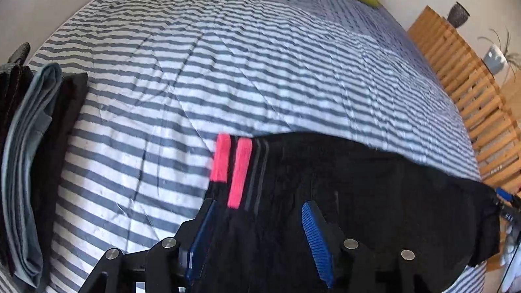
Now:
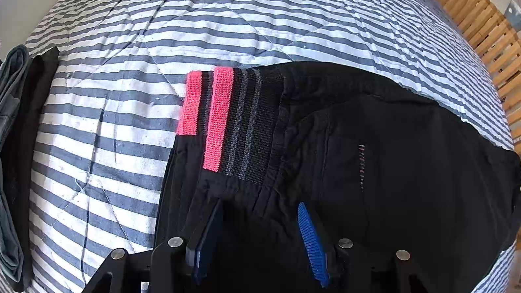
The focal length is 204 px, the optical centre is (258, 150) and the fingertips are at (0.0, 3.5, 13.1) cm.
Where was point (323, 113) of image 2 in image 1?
[309, 170]
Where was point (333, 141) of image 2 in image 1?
[316, 188]
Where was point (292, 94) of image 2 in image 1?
[288, 157]
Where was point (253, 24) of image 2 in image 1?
[263, 94]
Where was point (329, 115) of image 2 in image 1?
[313, 171]
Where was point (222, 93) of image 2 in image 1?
[244, 155]
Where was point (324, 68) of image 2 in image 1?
[311, 138]
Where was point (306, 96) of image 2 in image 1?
[297, 159]
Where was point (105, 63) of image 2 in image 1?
[139, 105]
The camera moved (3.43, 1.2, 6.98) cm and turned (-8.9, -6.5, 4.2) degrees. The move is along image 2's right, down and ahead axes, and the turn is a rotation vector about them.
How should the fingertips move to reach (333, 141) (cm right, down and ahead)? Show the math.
In image 1: (316, 188)
Lens distortion: too large to triangulate
Depth by eye ≈ 14.3 cm
Right of the camera ≈ 5.5 cm
Down from the camera ≈ -0.7 cm
From the fingertips = (right, down, depth) - fingertips = (5.5, -0.7, 14.3) - (0.0, 3.5, 13.1) = (5.5, -4.2, 1.2) cm
Is that point where the fingertips would close? no
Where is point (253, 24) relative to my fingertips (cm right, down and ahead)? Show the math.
In image 1: (263, 94)
Lens distortion: too large to triangulate
Depth by eye ≈ 18.3 cm
Right of the camera ≈ -0.6 cm
Down from the camera ≈ -13.1 cm
From the fingertips = (right, down, depth) - fingertips = (-0.6, -13.1, 18.3) - (0.0, 3.5, 13.1) = (-0.6, -16.6, 5.2) cm
Is that point where the fingertips would close? no
